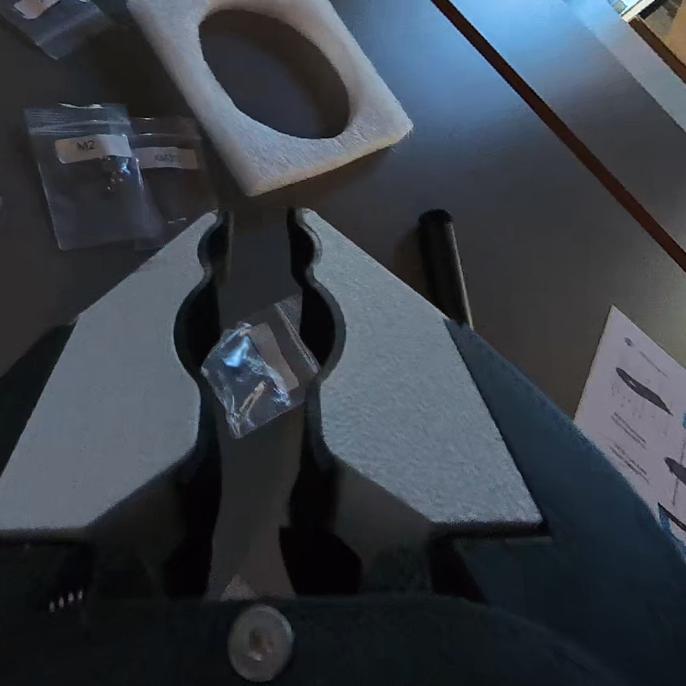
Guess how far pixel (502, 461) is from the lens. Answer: approx. 7.8 centimeters
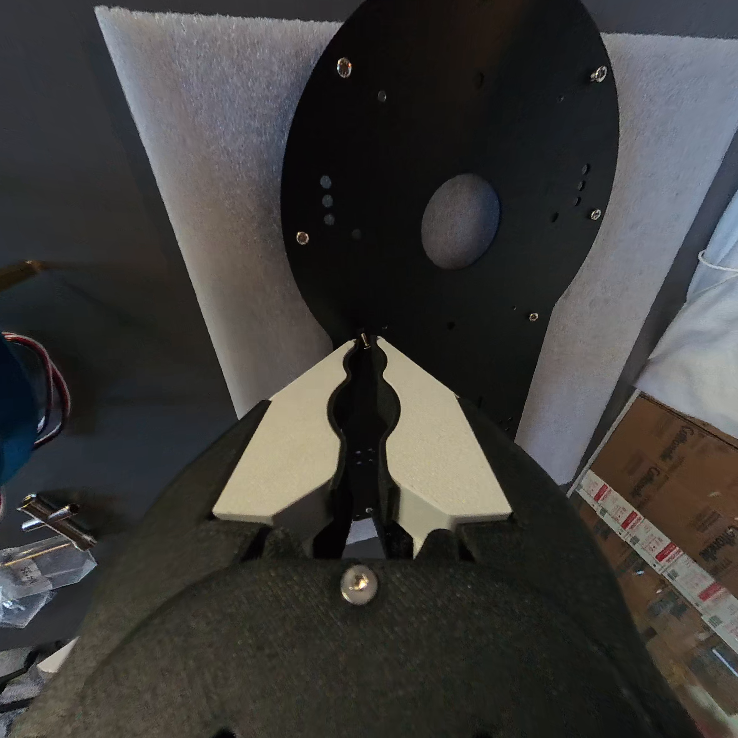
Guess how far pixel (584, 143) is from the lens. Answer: approx. 13.8 centimeters
